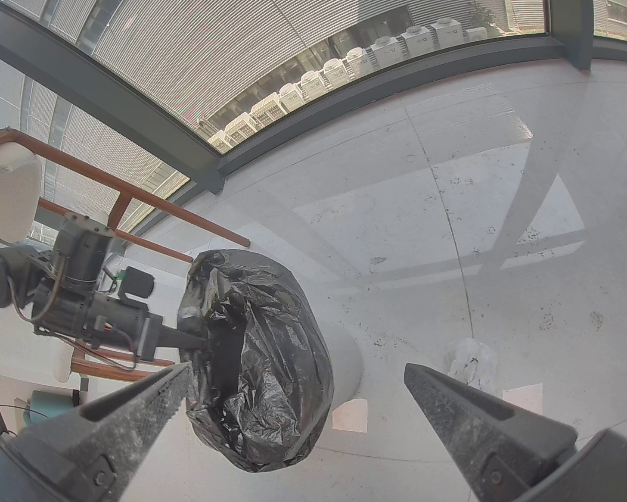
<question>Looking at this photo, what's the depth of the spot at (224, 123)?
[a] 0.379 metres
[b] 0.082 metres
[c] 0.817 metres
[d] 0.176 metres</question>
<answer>c</answer>
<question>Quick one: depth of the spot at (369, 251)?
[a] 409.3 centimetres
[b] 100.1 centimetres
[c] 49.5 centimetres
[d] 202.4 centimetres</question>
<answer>c</answer>
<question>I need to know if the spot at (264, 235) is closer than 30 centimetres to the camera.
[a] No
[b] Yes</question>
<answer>a</answer>
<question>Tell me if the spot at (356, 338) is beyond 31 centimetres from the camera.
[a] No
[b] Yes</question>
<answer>b</answer>
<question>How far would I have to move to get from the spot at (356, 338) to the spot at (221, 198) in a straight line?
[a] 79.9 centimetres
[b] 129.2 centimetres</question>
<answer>a</answer>
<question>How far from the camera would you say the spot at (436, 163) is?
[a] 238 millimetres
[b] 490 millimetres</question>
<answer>b</answer>
